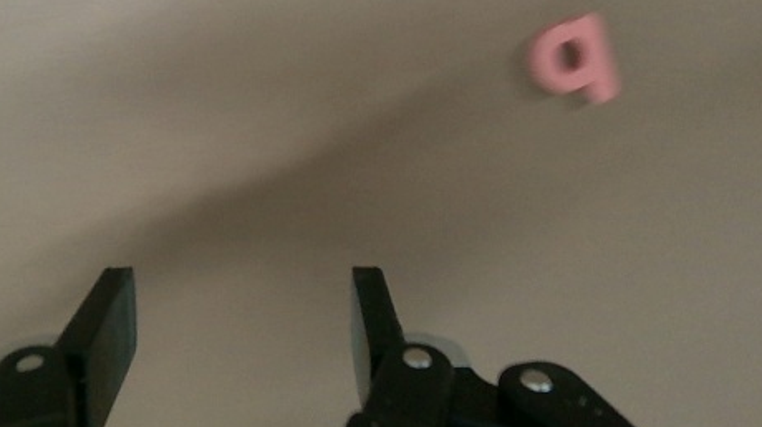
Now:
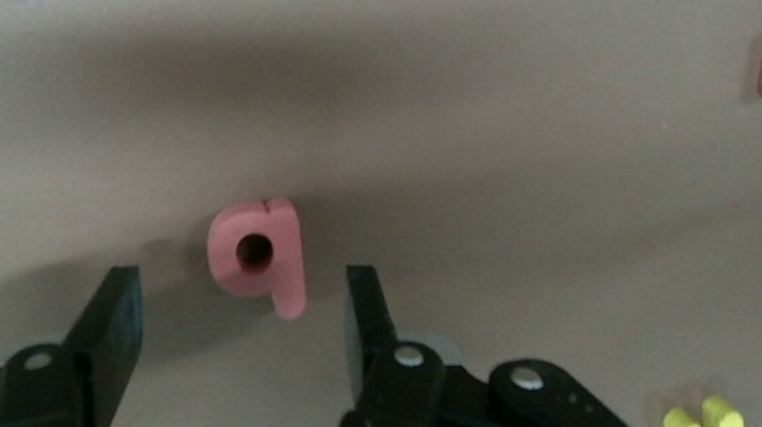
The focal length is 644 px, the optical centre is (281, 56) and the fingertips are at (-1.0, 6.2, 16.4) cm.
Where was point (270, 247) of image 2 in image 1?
[582, 47]
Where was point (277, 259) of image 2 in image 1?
[589, 55]
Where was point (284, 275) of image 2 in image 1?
[597, 66]
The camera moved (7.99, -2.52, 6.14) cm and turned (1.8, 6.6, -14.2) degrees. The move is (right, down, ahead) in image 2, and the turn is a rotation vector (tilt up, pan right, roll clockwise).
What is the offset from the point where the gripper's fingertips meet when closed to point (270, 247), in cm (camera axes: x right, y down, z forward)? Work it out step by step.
Same point in image 1: (582, 47)
Lens distortion: small
Corrected for the turn = (582, 47) rotated by (-1.8, -6.6, 14.2) degrees = (488, 129)
Disparity in x = 488 - 270 = 218 px
Pixels from centre = 488 - 281 = 207 px
Depth = (focal length * move right - pixels from centre * move ahead) / disparity = (644 * 7.99 - 207 * 6.14) / 218 = (5145.56 - 1270.98) / 218 = 3874.58 / 218 = 17.8 cm
Right of the camera = (x - centre x) * depth / focal length = (270 - 281) * 17.8 / 644 = -0.3 cm
Down from the camera = (y - centre y) * depth / focal length = (247 - 56) * 17.8 / 644 = 5.3 cm
From the fingertips = (right, down, depth) - fingertips = (-0.3, 5.3, 17.8) - (-1.0, 6.2, 16.4) = (0.7, -0.9, 1.4) cm
Would the fingertips close on that exact spot? maybe
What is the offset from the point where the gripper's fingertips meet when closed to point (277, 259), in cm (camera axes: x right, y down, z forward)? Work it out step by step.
Same point in image 1: (589, 55)
Lens distortion: small
Corrected for the turn = (589, 55) rotated by (-1.8, -6.6, 14.2) degrees = (492, 138)
Disparity in x = 492 - 277 = 215 px
Pixels from centre = 492 - 281 = 211 px
Depth = (focal length * move right - pixels from centre * move ahead) / disparity = (644 * 7.99 - 211 * 6.14) / 215 = (5145.56 - 1295.54) / 215 = 3850.02 / 215 = 17.9 cm
Right of the camera = (x - centre x) * depth / focal length = (277 - 281) * 17.9 / 644 = -0.1 cm
Down from the camera = (y - centre y) * depth / focal length = (259 - 56) * 17.9 / 644 = 5.6 cm
From the fingertips = (right, down, depth) - fingertips = (-0.1, 5.6, 17.9) - (-1.0, 6.2, 16.4) = (0.9, -0.6, 1.5) cm
Would the fingertips close on that exact spot? no
